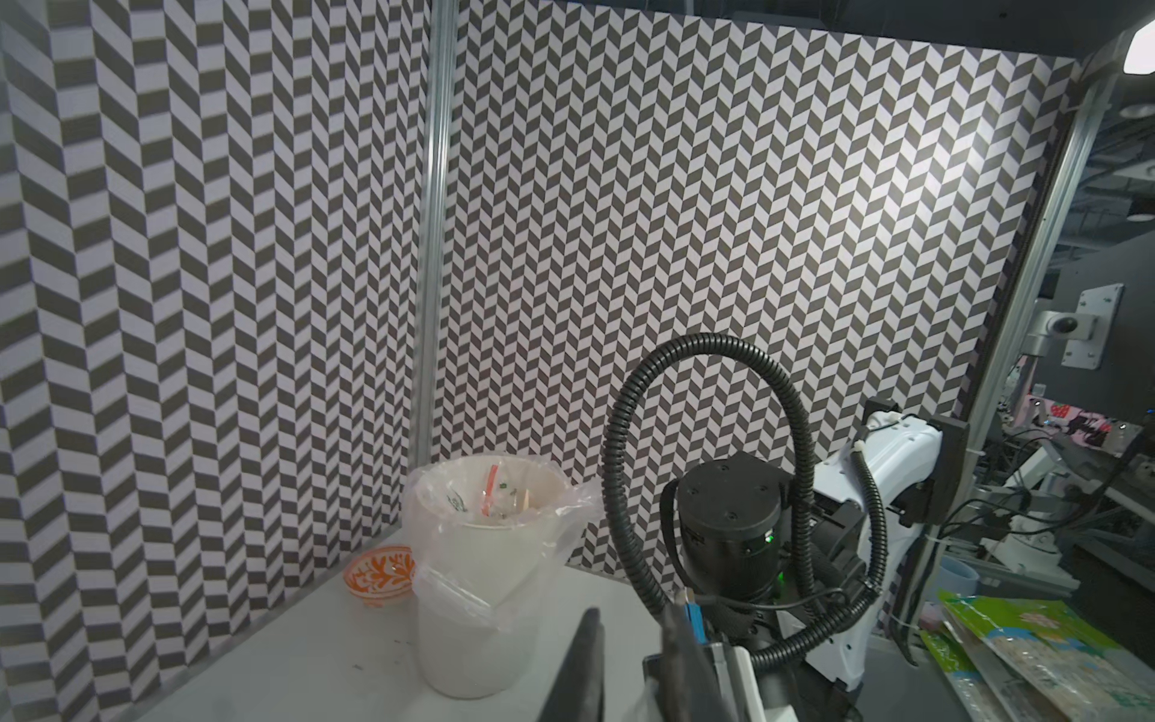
The true width of the packaging at pixel 491,550 is 19.1 cm.
Comparing how far the packaging at pixel 491,550 and the orange bowl at pixel 379,573 are from the camera, the nearer is the packaging.
